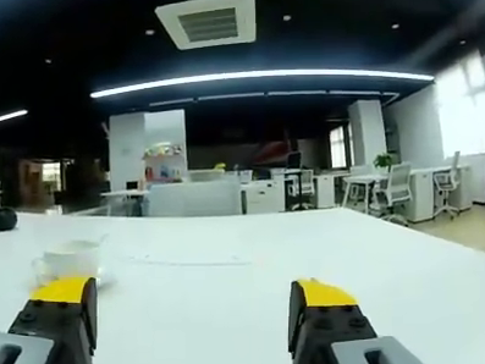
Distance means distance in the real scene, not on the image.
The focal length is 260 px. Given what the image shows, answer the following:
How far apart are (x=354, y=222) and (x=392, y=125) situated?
6.24 meters

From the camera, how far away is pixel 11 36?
1.64m

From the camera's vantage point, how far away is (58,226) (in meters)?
0.81

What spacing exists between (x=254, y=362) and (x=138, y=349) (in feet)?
0.40

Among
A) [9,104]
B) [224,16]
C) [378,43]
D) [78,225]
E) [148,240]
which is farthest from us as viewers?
[9,104]

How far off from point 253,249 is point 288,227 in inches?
9.37

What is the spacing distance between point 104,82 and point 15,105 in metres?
2.21

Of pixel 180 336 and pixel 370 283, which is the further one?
pixel 370 283

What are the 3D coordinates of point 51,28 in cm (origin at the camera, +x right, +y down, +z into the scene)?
(-197.3, -165.4, 183.2)

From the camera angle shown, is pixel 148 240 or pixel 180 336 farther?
pixel 148 240

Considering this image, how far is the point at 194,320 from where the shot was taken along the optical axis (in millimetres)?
293

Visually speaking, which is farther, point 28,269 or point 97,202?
point 97,202

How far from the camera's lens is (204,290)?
38.8 centimetres

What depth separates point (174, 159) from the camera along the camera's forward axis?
13.438ft

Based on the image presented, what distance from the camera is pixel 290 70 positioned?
3840 millimetres

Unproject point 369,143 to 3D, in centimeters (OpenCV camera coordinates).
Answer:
(305.1, -82.9, 555.7)

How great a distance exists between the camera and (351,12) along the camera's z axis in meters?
2.29

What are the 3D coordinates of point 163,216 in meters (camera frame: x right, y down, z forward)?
(-0.370, 0.171, 1.193)

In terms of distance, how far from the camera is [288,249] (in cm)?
58.7

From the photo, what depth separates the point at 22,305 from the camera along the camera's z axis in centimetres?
23.8

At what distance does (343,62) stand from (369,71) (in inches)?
27.30

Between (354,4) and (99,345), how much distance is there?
3152mm

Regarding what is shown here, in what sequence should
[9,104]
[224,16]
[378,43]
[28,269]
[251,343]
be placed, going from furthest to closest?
1. [9,104]
2. [378,43]
3. [224,16]
4. [28,269]
5. [251,343]
